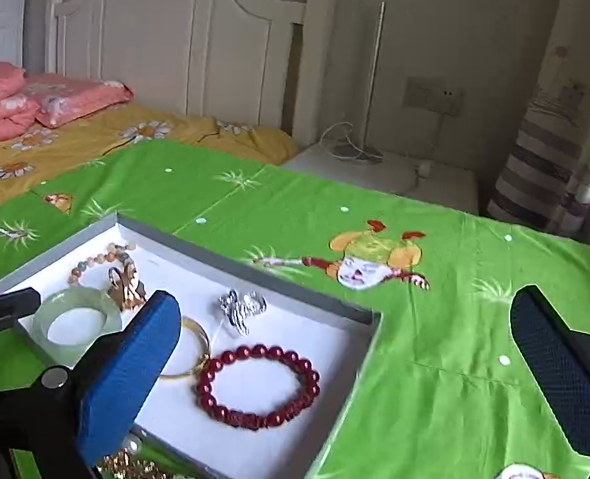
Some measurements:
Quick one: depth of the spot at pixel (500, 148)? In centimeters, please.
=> 106.4 cm.
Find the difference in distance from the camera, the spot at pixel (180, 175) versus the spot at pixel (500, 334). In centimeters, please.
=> 24.3 cm.
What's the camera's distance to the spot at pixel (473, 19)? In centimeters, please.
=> 92.6 cm.
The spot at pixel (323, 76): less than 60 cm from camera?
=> No.
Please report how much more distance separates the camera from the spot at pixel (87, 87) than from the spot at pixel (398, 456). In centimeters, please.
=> 116.1 cm.
